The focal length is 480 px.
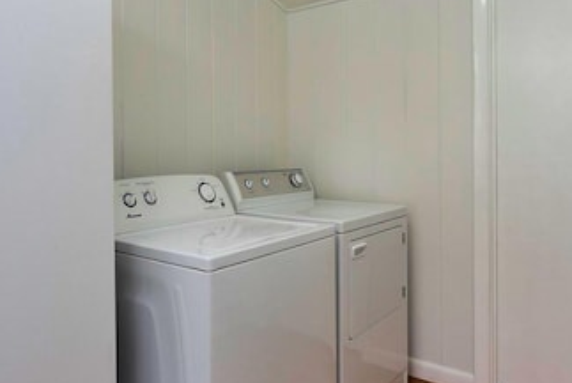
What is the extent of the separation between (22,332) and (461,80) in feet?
6.50

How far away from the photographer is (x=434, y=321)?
242cm

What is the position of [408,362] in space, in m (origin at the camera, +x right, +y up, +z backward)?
(0.60, -0.83, -2.48)

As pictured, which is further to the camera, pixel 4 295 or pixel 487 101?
pixel 487 101

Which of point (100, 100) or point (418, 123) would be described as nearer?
point (100, 100)

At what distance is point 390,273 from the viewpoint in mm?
2190

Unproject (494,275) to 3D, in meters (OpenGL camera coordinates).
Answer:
(0.95, -0.37, -2.28)

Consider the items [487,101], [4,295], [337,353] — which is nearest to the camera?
[4,295]

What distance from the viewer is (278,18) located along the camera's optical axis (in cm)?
265

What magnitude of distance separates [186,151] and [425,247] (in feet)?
4.05

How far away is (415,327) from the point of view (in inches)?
97.6

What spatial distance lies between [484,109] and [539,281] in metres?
0.79

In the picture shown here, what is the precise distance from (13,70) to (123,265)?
26.7 inches

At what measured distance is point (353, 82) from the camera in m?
2.51

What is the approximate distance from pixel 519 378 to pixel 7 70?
237 centimetres

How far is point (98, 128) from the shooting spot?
3.91 ft

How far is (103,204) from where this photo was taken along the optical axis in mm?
1228

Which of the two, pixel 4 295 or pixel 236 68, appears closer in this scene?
pixel 4 295

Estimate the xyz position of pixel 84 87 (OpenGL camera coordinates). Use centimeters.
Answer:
(-50, 26, -115)

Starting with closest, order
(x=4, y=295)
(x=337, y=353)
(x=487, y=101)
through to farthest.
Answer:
(x=4, y=295)
(x=337, y=353)
(x=487, y=101)

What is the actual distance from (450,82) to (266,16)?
1033 mm

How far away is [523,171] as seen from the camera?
2189 millimetres

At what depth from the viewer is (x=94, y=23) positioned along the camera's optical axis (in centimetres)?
116
